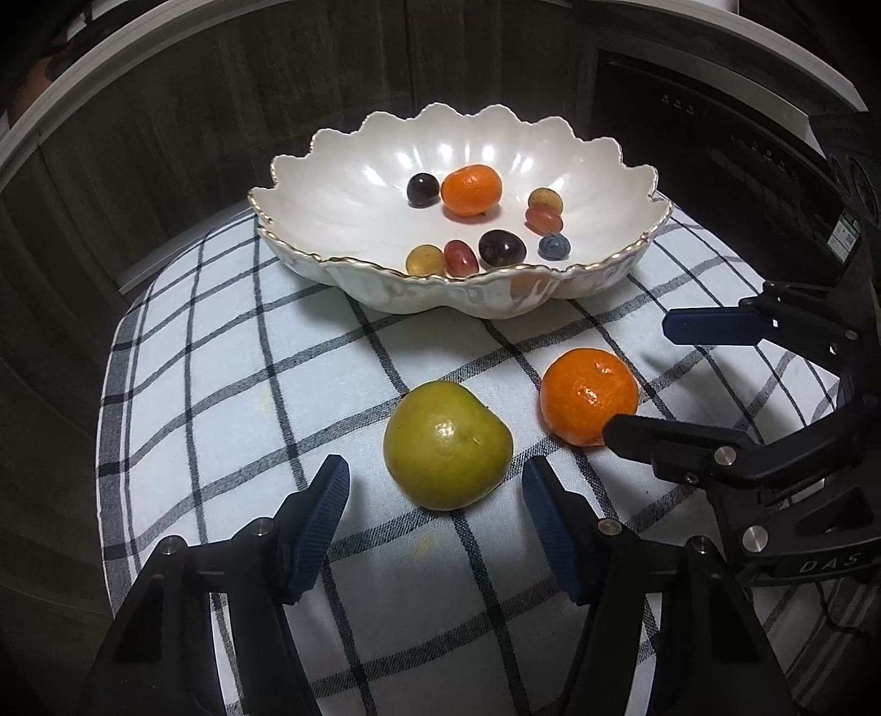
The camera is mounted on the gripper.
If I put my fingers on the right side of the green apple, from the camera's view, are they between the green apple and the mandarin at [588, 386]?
yes

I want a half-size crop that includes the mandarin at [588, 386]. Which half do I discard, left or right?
left

